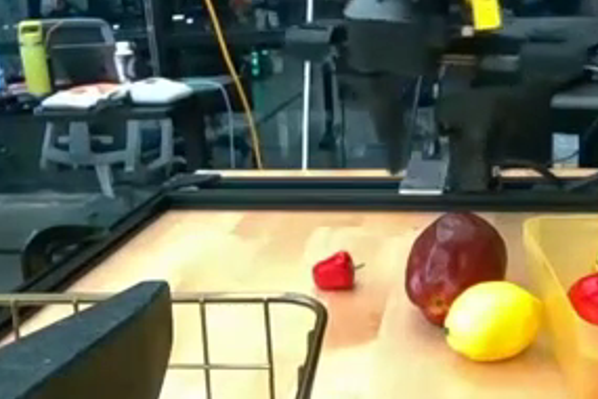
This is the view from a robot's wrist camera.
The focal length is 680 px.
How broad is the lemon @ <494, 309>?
6.1 cm
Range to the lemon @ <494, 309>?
44.9 cm
